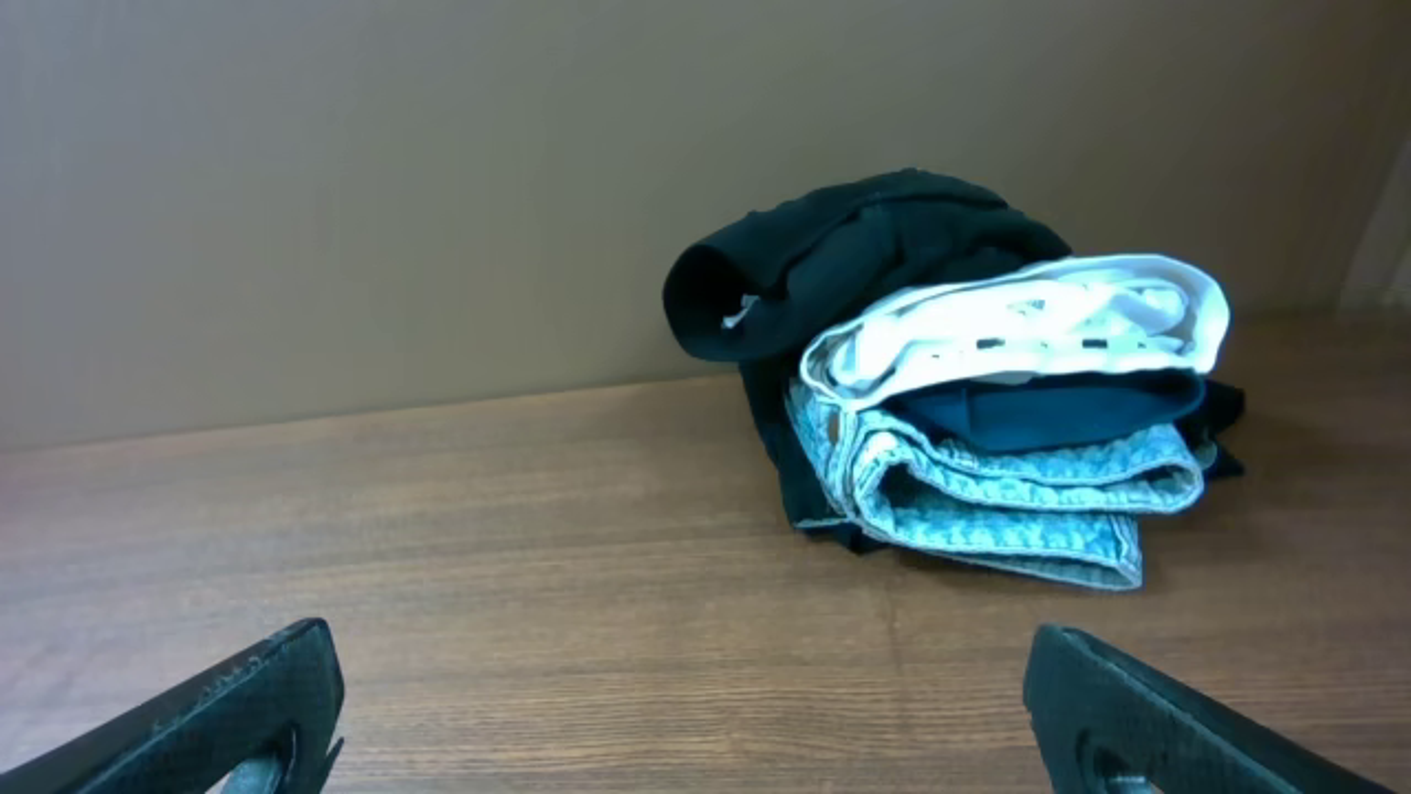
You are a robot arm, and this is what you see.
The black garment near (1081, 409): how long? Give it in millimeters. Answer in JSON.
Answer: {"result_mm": 144}
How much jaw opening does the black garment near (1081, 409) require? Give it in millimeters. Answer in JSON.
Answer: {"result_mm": 36}
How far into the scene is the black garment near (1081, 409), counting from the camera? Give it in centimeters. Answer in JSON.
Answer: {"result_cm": 34.8}
